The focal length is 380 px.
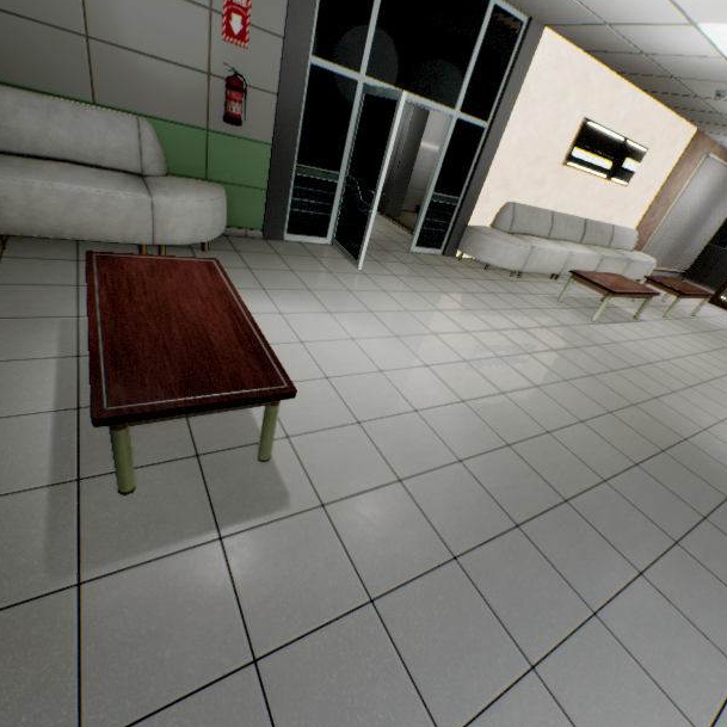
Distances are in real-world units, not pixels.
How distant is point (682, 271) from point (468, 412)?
1379 cm

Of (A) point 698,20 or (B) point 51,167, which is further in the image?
(A) point 698,20

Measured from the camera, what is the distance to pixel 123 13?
3408mm

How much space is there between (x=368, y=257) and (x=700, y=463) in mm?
4427

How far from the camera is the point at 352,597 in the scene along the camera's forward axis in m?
1.60

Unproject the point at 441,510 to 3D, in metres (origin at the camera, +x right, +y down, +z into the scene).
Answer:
(0.43, 0.82, 2.11)

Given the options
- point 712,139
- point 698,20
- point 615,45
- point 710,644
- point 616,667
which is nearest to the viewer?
point 616,667

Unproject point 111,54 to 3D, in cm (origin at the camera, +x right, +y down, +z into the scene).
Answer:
(-227, -279, 351)

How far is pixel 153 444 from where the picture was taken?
6.54 ft

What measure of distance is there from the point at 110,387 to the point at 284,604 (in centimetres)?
111

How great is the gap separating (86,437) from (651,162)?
436 inches

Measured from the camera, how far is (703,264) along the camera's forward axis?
12.0 m

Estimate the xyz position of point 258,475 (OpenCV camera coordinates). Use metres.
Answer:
(-0.55, 0.59, 2.00)

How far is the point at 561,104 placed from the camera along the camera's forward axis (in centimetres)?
625

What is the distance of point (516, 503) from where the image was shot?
2.29 metres

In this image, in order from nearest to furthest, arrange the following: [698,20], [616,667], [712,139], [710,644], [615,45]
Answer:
[616,667] → [710,644] → [698,20] → [615,45] → [712,139]

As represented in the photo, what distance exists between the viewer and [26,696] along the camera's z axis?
1.14 meters

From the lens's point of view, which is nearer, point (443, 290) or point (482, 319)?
point (482, 319)

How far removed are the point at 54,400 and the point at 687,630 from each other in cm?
347

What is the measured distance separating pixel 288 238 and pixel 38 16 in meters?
2.90

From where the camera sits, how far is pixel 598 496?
8.33 feet

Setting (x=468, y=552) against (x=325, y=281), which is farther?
(x=325, y=281)

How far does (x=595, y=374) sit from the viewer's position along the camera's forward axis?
4.21 meters
